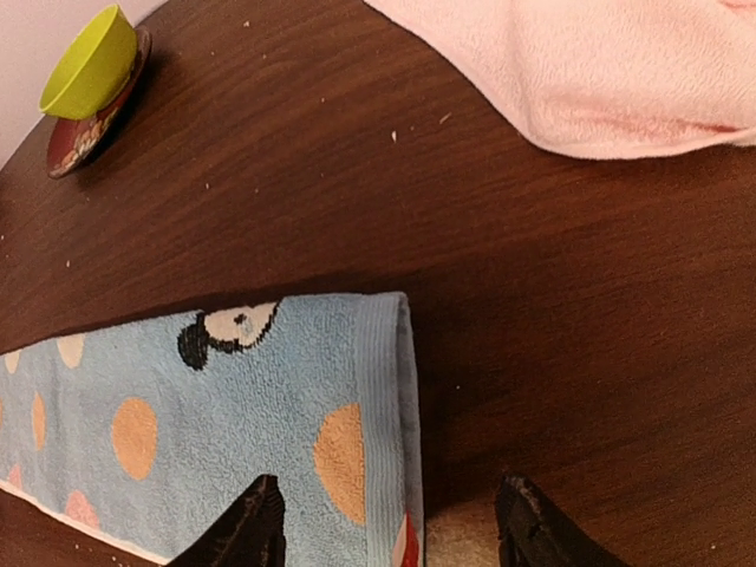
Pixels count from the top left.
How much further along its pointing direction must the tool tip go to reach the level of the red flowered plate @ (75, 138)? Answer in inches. Around 9.8 inches.
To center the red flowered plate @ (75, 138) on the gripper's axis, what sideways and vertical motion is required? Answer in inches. 11.5 inches left / 3.8 inches up.
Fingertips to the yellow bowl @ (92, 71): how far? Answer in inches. Around 13.1 inches.
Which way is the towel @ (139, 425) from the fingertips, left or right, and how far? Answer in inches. 5.0 inches left.
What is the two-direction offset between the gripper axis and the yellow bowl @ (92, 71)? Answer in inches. 8.8 inches left / 5.7 inches up.
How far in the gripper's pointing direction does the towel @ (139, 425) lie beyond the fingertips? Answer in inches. Around 2.5 inches.
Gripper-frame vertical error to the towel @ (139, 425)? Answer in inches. 2.0 inches down.
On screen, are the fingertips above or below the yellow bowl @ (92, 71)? Below.
